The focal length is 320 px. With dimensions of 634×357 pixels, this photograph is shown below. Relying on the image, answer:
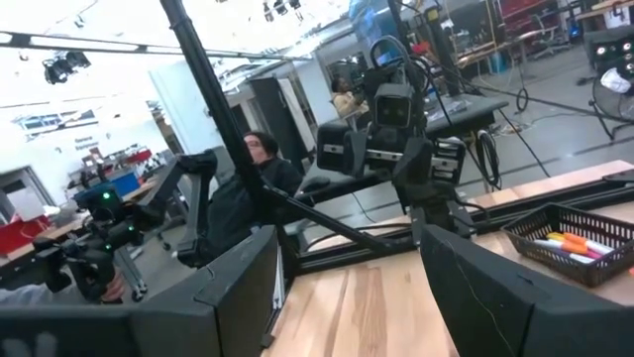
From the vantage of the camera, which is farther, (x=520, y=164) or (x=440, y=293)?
(x=520, y=164)

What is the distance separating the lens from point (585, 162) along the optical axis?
251.1 centimetres

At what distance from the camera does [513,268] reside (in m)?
0.073

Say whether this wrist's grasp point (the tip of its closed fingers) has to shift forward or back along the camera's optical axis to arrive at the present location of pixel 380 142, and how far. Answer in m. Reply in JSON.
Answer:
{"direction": "forward", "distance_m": 0.302}

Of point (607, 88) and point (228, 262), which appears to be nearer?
point (228, 262)

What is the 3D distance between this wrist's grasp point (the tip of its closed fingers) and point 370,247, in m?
0.628

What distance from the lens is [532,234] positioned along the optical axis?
56.1 cm

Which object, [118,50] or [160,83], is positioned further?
[160,83]

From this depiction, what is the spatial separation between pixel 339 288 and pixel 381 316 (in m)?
0.138

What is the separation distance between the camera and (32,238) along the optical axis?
245.7 cm

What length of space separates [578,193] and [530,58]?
15.791 feet

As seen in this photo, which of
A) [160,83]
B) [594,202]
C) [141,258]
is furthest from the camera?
[141,258]

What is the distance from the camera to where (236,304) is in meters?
0.068

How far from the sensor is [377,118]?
1.368 ft

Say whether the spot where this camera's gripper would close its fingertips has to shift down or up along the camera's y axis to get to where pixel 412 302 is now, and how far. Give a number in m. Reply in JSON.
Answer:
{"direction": "down", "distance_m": 0.190}

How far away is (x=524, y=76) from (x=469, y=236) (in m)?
4.877

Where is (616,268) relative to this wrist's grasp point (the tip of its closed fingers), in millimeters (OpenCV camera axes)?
(397, 101, 325)

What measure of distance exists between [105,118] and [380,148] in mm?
5318

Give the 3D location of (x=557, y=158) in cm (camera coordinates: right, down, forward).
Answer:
(202.4, -18.7, 269.1)

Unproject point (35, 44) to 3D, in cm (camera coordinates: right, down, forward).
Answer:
(-205.2, -98.9, 232.0)

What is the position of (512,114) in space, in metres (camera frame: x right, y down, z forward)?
(2.429, -0.818, 3.976)

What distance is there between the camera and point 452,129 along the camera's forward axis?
1.058 meters

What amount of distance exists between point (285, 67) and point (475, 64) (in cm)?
270.1

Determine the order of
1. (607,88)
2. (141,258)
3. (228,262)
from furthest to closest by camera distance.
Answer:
(141,258)
(607,88)
(228,262)

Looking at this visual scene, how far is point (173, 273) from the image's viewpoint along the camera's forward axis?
11.371 feet

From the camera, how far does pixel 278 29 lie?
4514 millimetres

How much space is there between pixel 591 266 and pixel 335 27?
15.465 ft
